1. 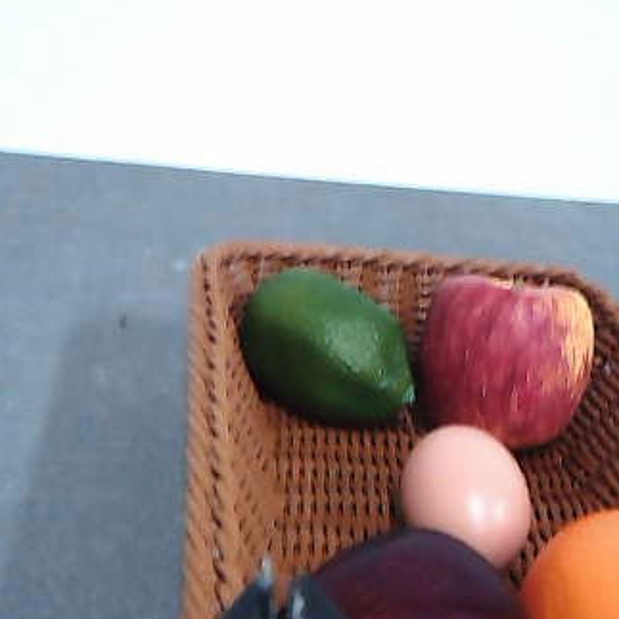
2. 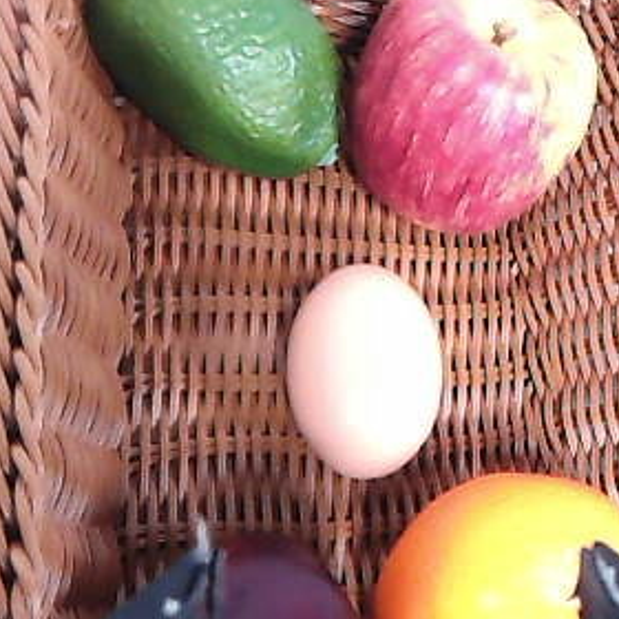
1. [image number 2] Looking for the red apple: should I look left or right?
right
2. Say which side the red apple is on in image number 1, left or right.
right
